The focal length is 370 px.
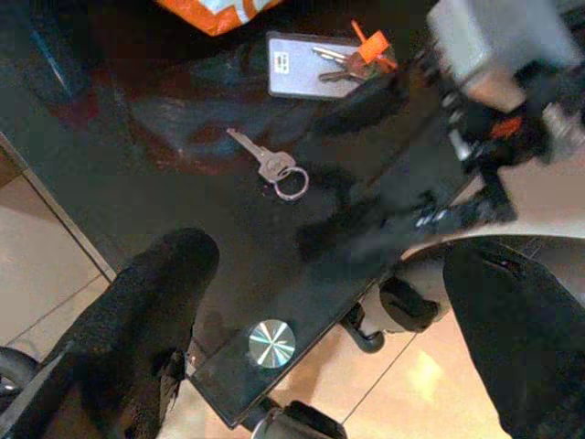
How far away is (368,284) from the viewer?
26.3 cm

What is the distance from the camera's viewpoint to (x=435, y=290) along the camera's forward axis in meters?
0.44

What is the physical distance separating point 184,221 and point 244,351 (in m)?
0.10

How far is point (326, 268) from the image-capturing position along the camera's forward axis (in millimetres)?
262

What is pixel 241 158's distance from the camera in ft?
0.89

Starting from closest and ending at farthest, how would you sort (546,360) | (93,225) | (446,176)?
(546,360)
(93,225)
(446,176)

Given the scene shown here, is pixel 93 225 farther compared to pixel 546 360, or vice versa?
pixel 93 225

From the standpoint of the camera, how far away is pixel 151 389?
67mm

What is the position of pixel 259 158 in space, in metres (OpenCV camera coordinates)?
(-0.025, -0.044, 0.269)

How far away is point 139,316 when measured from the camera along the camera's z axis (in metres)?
0.06

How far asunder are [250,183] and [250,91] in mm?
73

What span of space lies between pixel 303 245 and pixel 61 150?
0.18 m

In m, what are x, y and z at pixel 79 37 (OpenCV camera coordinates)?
(-0.158, -0.134, 0.272)

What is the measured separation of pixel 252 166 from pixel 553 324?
0.23 metres

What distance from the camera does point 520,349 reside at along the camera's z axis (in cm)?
6.9

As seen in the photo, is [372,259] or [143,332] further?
[372,259]

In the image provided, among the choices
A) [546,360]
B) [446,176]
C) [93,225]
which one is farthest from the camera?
[446,176]

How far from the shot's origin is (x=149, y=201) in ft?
0.83

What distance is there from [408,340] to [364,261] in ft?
2.08

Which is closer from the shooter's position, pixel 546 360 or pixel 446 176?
pixel 546 360

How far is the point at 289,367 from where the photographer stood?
0.24 meters

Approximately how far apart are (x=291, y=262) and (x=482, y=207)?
0.409ft

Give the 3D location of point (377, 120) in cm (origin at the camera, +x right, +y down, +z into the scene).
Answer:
(6.6, -7.8, 29.3)
